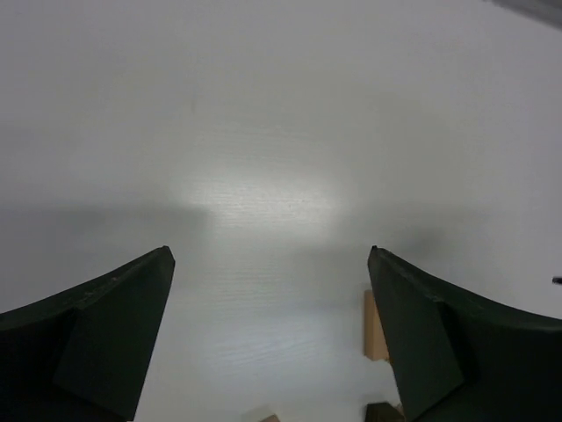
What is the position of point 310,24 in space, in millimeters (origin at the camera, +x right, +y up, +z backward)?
(25, 179, -327)

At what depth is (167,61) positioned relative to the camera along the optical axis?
27.8cm

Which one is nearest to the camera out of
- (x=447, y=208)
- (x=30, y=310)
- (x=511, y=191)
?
(x=30, y=310)

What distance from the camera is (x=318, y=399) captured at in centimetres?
35.8

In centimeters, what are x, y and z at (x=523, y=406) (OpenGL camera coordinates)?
(4.0, -3.3, -5.8)

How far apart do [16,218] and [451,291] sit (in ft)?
0.926

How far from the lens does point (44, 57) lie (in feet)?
0.806

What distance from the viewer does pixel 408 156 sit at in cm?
38.3

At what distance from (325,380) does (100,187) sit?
28.6 cm

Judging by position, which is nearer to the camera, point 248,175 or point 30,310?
point 30,310

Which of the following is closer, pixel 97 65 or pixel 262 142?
pixel 97 65

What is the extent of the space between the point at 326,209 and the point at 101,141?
0.207 m

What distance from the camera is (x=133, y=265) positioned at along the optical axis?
11.7 cm

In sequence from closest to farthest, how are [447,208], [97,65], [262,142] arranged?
1. [97,65]
2. [262,142]
3. [447,208]

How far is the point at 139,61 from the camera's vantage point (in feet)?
0.886

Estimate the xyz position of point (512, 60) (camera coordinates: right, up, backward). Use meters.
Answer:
(0.298, 0.197, -0.445)

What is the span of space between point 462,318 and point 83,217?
269mm

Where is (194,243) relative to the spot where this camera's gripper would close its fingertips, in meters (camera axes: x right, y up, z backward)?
(-0.070, -0.009, -0.146)

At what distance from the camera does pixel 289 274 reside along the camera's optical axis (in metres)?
0.333

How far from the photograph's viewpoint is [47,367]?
7.0 cm

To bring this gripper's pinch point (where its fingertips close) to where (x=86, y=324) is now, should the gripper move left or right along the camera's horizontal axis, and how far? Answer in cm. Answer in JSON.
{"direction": "left", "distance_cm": 4.2}

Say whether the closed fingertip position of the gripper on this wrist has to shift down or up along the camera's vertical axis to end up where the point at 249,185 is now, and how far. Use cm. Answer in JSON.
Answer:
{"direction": "up", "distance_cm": 4.2}

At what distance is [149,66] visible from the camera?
273 millimetres

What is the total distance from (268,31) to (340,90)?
89 mm

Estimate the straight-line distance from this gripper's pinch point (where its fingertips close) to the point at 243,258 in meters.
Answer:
0.169

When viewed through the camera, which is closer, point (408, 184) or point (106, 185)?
point (106, 185)

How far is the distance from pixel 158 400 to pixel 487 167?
451 mm
